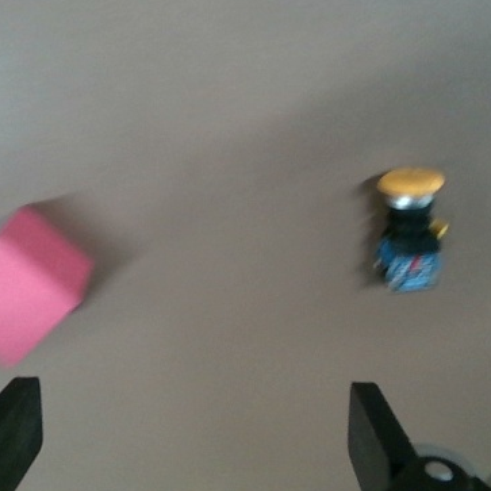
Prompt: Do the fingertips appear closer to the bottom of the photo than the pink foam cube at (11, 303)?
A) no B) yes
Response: B

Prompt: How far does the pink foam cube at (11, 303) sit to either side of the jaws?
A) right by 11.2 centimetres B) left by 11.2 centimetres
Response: B

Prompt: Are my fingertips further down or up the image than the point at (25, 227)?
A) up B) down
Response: B

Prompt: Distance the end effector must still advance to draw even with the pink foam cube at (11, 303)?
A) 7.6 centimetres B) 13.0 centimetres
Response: B

